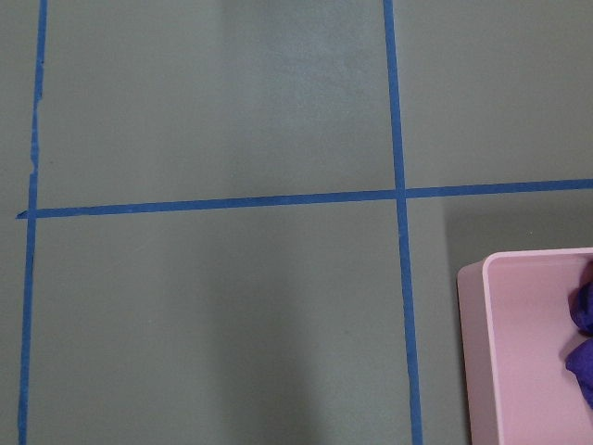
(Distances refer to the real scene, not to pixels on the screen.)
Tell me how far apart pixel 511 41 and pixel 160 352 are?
0.497 meters

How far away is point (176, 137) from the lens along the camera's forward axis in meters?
0.473

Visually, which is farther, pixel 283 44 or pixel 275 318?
pixel 283 44

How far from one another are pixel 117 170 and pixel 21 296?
6.73 inches

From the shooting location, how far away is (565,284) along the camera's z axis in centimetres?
42.1

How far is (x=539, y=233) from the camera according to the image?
1.418 ft

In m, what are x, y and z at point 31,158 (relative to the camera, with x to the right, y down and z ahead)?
(-0.300, -0.070, 0.483)

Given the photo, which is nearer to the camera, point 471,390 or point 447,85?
point 471,390

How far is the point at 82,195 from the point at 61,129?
3.21 inches

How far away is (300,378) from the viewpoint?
432 millimetres

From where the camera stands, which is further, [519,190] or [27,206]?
[27,206]

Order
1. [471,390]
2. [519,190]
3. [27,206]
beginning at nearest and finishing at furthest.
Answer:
[471,390] < [519,190] < [27,206]

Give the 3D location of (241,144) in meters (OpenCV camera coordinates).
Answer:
(-0.061, -0.084, 0.467)

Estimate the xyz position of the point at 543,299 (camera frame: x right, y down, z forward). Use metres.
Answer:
(0.242, 0.077, 0.421)

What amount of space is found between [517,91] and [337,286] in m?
0.280

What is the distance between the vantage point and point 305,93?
1.536 ft

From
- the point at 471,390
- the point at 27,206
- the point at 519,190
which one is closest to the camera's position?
the point at 471,390

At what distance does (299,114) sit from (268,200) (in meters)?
0.100

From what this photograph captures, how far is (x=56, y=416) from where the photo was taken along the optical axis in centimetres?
44.5

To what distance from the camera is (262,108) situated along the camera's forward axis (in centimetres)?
47.0

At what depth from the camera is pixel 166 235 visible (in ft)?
1.511

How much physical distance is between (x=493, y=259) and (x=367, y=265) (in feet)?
0.446

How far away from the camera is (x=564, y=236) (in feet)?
1.410
